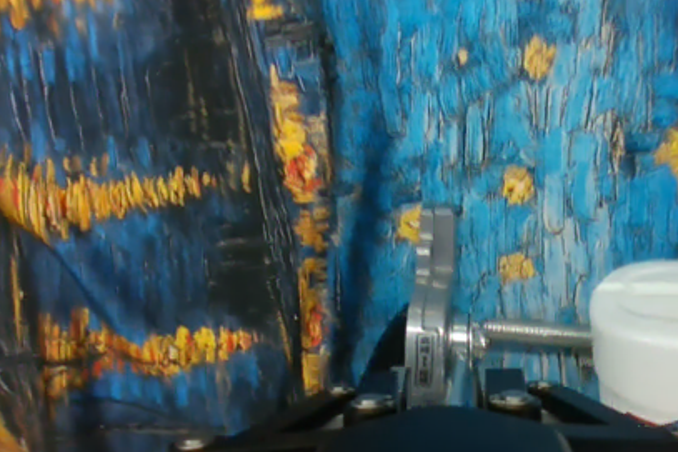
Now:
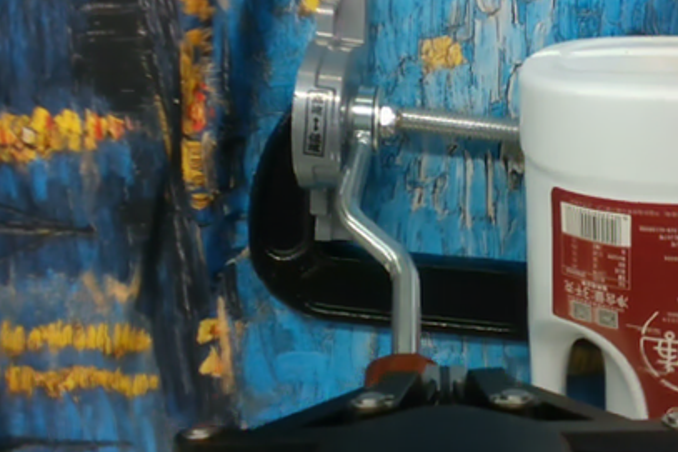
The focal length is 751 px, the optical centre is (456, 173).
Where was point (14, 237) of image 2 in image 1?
[158, 436]
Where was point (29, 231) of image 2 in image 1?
[171, 431]
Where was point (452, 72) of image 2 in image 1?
[525, 283]
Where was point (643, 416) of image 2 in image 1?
out of view
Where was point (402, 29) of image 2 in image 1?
[482, 249]
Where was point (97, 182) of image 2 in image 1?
[229, 388]
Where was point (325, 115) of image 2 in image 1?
[430, 351]
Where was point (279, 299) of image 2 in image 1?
out of view
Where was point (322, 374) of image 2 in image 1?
out of view
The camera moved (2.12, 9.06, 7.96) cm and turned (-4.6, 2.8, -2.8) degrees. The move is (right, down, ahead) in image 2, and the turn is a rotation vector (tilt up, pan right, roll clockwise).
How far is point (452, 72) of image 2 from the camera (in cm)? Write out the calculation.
Match in image 1: (525, 283)
Lens distortion: small
Without the rotation = (525, 283) rotated by (4.6, -2.8, 2.8) degrees = (484, 224)
Shift in y = 224 - 72 = 152 px
Pixels from centre = 224 - 173 = 51 px
Depth = (focal length · move down - pixels from centre · move ahead) / shift = (751 · 9.06 - 51 · 7.96) / 152 = (6804.06 - 405.96) / 152 = 6398.1 / 152 = 42.1 cm
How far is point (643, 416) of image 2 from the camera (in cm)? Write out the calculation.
Match in image 1: out of view, so can't triangulate
Depth by eye ≈ 35.6 cm
